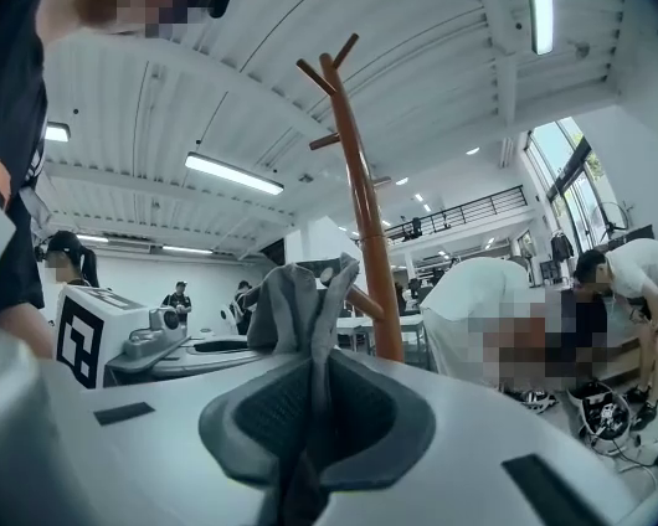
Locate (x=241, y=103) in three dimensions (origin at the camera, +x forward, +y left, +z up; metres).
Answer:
(1.314, 0.809, 1.482)

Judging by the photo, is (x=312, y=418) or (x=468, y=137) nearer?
(x=312, y=418)

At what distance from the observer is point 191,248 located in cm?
389.6

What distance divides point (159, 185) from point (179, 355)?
3.212 meters

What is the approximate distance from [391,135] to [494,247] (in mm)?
5742

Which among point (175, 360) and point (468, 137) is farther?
point (468, 137)

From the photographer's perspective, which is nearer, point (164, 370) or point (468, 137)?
point (164, 370)

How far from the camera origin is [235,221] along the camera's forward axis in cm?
362.5

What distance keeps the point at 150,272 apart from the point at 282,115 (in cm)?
449.6

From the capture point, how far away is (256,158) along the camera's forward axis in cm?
208.7

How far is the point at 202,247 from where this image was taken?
4.074 meters

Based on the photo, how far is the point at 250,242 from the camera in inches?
171.63

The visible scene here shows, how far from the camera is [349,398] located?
85 mm

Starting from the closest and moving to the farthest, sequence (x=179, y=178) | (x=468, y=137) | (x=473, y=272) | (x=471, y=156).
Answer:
(x=473, y=272) < (x=468, y=137) < (x=179, y=178) < (x=471, y=156)

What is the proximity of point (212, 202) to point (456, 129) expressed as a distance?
371.1 centimetres

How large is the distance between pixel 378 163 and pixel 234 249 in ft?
12.710

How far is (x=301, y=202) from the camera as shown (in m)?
3.386

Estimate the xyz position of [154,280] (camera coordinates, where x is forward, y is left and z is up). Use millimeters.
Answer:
(3411, 4069, -449)

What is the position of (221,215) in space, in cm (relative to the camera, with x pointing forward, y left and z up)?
(330.7, 210.9, 93.4)

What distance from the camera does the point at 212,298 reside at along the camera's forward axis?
4.302 m

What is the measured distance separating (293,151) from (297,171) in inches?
16.04

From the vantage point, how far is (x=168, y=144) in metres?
1.483

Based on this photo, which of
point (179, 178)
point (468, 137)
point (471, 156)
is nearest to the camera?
point (468, 137)
